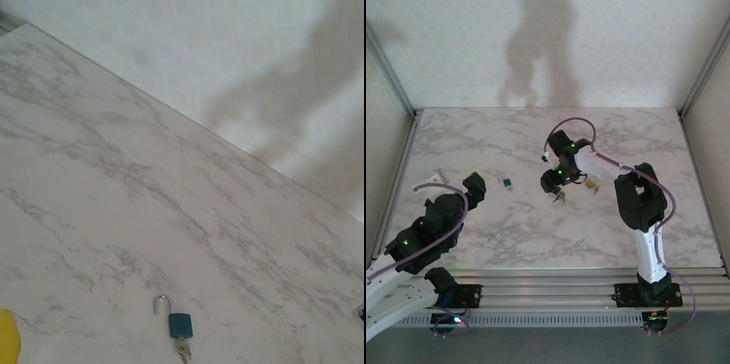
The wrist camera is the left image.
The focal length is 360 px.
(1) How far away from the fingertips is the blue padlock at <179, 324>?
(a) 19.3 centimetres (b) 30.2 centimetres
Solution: (b) 30.2 centimetres
